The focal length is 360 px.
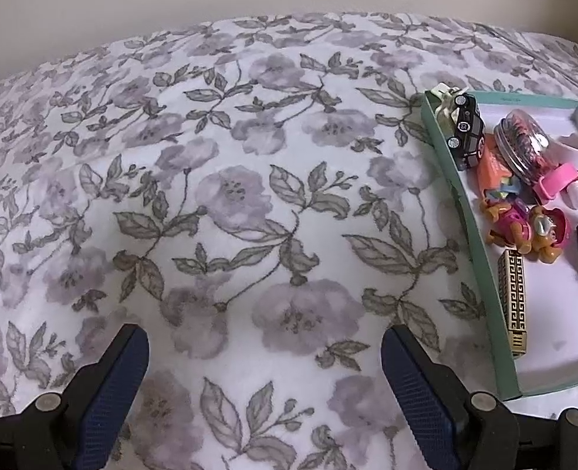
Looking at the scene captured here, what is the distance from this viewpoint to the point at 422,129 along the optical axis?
341mm

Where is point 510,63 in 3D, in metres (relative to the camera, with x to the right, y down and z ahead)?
(0.317, -0.239, 0.396)

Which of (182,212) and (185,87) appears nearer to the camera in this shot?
(182,212)

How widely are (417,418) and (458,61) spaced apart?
1.523 feet

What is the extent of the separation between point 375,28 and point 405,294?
0.404 m

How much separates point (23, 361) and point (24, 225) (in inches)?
6.45

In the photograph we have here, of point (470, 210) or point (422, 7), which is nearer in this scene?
point (470, 210)

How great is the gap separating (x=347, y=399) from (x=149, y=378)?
142 millimetres

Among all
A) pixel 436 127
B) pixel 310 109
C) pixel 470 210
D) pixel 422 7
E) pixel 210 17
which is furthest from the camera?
pixel 210 17

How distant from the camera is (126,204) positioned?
1.075ft

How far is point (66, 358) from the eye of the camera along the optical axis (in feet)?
0.808

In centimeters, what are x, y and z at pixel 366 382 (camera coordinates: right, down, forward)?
(5.3, 9.8, 22.3)

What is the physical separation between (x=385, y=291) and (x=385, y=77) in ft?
0.872

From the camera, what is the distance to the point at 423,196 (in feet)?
0.976

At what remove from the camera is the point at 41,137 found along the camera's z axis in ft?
1.385

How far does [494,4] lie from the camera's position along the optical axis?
449 millimetres

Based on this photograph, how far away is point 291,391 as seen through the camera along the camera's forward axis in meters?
0.225

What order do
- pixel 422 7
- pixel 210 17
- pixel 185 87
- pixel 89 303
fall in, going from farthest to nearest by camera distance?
pixel 210 17
pixel 422 7
pixel 185 87
pixel 89 303

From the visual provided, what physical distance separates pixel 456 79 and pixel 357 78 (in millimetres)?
128

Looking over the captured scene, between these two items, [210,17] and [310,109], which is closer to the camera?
[310,109]

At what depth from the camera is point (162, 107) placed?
0.407 m

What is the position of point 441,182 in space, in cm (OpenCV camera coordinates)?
(13.8, -4.7, 30.4)

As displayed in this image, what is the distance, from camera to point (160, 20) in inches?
21.19
